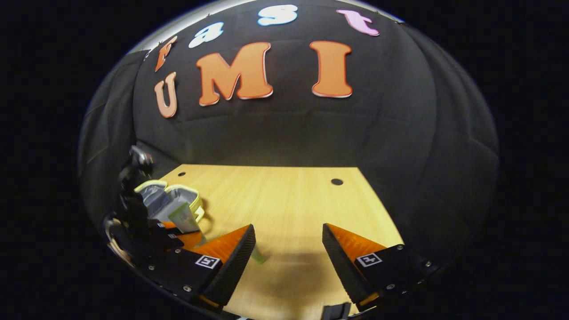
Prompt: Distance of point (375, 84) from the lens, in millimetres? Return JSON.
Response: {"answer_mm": 413}

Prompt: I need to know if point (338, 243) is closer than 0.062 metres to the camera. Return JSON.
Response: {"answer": false}

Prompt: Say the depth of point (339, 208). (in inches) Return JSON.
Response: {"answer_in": 16.7}

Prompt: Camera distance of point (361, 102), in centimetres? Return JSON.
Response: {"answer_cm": 48.0}

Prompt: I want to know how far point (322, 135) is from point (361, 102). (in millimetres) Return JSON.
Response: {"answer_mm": 241}

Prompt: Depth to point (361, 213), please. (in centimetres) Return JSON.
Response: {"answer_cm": 39.0}

